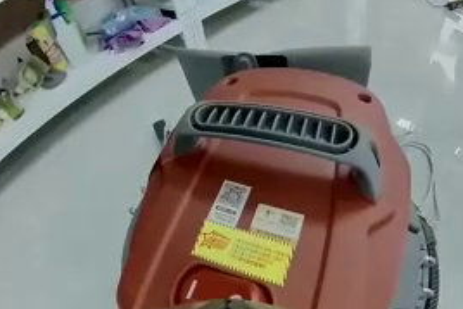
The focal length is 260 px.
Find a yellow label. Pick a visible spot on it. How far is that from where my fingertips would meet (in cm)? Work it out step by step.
Where the fingertips would meet: at (217, 307), depth ≈ 10.7 cm
Yellow label: at (261, 258), depth ≈ 14.6 cm
Ahead = object depth - fingertip depth = 14.6 - 10.7 = 3.9 cm
Right of the fingertips ≈ 2.3 cm
Down from the fingertips ≈ -1.1 cm
Distance = √(ahead² + right² + down²) = √(3.9² + 2.3² + (-1.1)²) = 4.7 cm
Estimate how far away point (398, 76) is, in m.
0.819
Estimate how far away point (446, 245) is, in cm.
48.5
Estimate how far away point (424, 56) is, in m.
0.877
